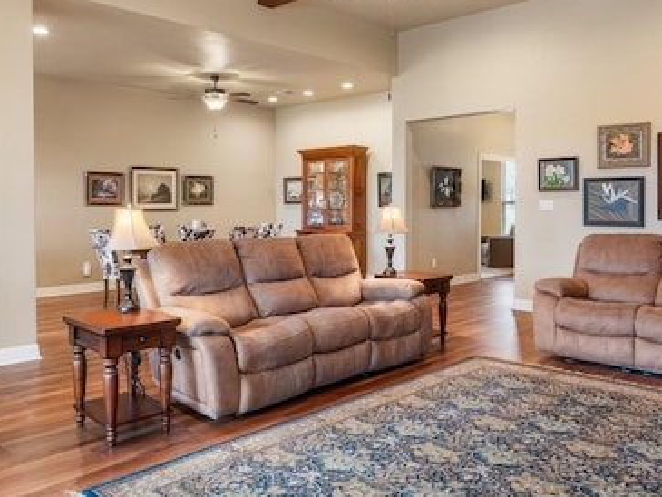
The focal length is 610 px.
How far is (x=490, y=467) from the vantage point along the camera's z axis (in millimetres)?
2813

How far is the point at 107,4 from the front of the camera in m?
5.06

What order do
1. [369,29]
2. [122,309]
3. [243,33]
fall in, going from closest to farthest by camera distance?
[122,309]
[243,33]
[369,29]

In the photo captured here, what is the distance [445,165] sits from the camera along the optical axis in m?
8.77

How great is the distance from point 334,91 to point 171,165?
2794mm

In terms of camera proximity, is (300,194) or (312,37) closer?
(312,37)

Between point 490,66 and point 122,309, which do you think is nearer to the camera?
point 122,309

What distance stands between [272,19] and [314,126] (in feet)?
13.2

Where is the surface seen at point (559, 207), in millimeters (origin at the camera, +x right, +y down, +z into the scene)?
(2459, -444, 6529)

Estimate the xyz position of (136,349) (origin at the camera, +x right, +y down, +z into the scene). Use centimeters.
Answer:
(-98, 51, 312)

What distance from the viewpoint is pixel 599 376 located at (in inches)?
169

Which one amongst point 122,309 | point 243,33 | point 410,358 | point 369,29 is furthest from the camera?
point 369,29

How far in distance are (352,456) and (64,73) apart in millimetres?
7024

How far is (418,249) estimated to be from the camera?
8488 millimetres

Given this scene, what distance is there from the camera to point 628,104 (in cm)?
600

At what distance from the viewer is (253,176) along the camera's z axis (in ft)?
35.1

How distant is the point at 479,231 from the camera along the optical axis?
32.0 ft

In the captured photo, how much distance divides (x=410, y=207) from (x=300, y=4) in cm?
305

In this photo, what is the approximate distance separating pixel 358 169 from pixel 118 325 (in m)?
6.69

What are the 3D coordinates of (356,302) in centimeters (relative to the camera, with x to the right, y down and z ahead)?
(20, 42, 480)

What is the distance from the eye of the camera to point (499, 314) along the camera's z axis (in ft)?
21.9

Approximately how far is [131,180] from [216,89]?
1.87m

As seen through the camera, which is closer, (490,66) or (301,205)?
(490,66)
